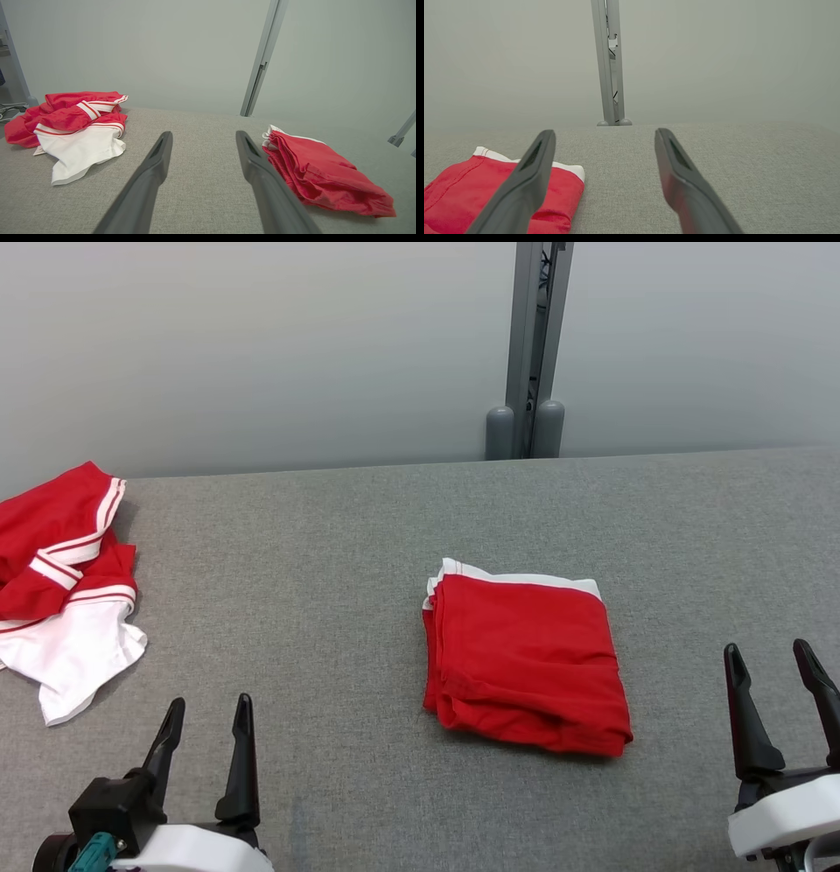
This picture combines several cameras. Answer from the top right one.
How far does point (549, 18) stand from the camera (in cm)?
64.7

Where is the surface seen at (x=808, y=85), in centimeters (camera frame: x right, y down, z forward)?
(48.8, -8.8, 73.9)

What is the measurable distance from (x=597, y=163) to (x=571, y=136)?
11.5 centimetres

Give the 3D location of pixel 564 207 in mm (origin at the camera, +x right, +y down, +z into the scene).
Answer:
(-66, 88, 236)

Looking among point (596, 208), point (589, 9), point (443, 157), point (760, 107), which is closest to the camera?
point (596, 208)

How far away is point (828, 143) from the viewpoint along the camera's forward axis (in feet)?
1.343

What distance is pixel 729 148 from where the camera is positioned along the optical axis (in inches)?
15.23

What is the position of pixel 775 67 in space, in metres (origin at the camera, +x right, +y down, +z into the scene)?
(0.389, -0.135, 0.717)

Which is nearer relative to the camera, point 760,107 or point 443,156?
point 443,156

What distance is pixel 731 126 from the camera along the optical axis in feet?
1.535

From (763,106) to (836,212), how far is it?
53.5 centimetres

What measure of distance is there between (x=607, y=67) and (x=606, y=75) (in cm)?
2.1

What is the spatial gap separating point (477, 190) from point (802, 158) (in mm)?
414

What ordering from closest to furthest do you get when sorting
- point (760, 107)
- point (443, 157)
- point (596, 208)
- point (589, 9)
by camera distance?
1. point (596, 208)
2. point (443, 157)
3. point (589, 9)
4. point (760, 107)

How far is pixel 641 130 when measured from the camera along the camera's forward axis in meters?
0.469

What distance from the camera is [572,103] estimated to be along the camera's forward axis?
75.3 centimetres

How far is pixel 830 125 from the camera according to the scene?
2.597 ft

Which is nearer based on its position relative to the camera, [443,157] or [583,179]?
[583,179]

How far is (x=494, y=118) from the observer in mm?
768

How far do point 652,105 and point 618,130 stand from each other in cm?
31.5

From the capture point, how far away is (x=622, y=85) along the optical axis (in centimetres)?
74.2

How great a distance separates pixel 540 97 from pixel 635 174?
523 millimetres

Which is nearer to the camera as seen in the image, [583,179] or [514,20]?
[583,179]
